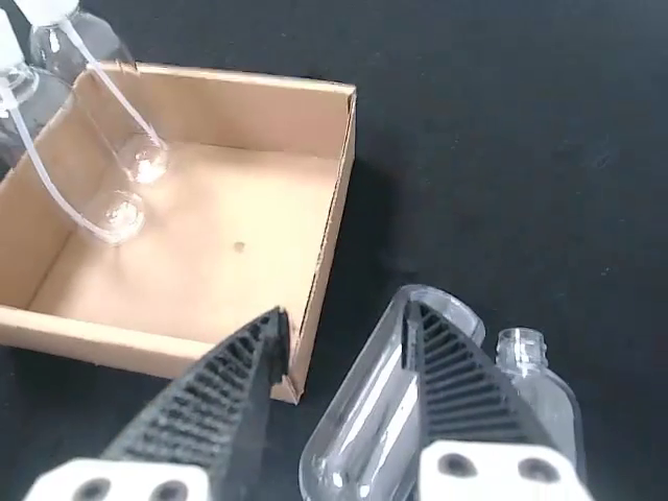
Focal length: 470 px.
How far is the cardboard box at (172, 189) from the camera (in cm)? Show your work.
True size ≈ 15.0 cm
Edge pixels: (138, 370), (196, 69)
Size in the image = √((196 - 138)² + (370 - 69)²) = 307 px
Distance = focal length · true size / size in the image = 470 · 15.0 / 307 = 23.0 cm
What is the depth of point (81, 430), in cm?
20.9
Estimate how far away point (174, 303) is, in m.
0.237
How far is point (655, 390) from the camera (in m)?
0.209
